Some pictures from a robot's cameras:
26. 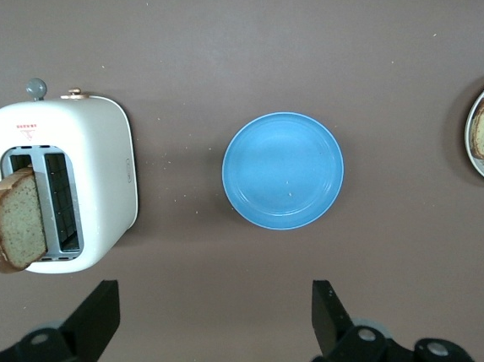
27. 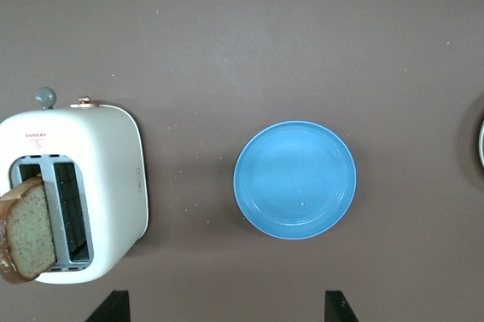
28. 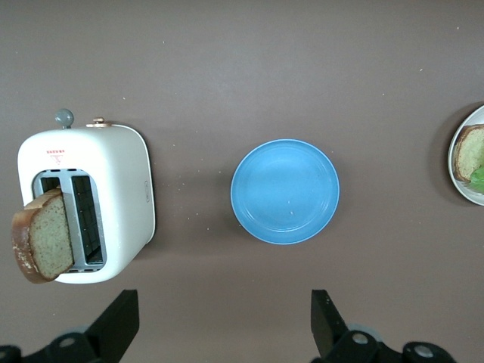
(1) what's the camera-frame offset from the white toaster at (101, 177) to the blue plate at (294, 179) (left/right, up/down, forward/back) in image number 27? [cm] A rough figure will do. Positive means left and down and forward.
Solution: [-26, 1, 15]
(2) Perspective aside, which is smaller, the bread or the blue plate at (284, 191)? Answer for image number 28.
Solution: bread
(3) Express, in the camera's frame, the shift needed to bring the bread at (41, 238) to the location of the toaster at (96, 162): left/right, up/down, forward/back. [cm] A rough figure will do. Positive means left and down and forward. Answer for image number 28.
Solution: [-5, -10, 3]
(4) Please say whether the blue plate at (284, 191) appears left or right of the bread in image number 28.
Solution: right
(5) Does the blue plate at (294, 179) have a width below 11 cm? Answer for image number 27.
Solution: No.
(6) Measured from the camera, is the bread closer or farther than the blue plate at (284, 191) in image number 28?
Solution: closer
